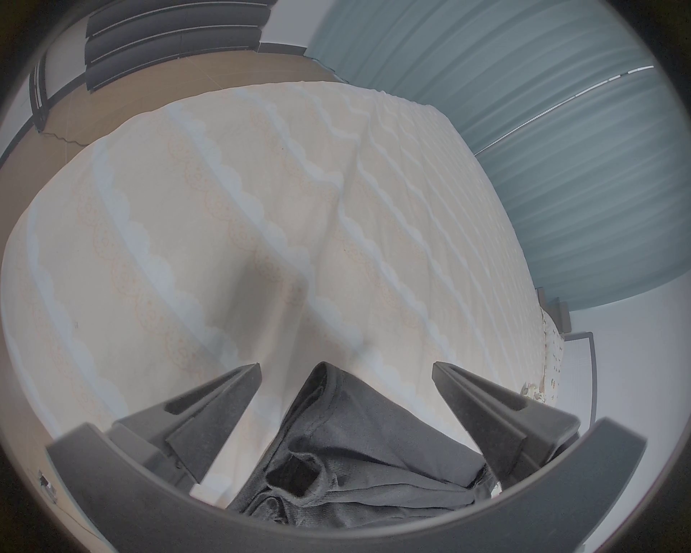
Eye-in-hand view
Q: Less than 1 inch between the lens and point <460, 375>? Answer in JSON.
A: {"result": false}
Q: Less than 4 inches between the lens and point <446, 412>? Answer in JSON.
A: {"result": false}
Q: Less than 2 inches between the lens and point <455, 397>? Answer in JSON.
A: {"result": false}
